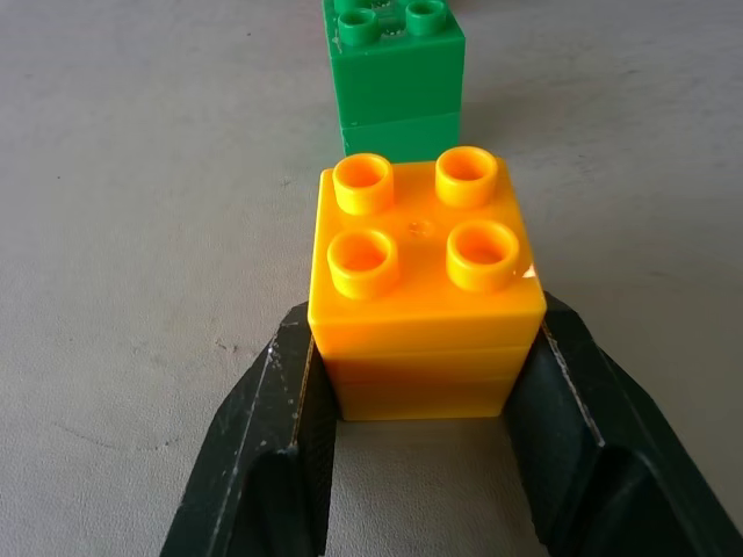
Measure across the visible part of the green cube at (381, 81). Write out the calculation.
True span ~ 3.3 cm
Edges: (333, 81), (462, 81)
Apparent span = 462 - 333 = 129 px
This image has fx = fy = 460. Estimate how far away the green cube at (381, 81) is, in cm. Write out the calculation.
Depth = focal length * true span / apparent span = 460 * 3.3 / 129 = 11.8 cm
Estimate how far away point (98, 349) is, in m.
0.102
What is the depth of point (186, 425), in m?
0.088
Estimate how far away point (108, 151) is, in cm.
14.7
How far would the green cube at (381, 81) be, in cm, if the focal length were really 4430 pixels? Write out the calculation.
Depth = focal length * true span / apparent span = 4430 * 3.3 / 129 = 113.3 cm
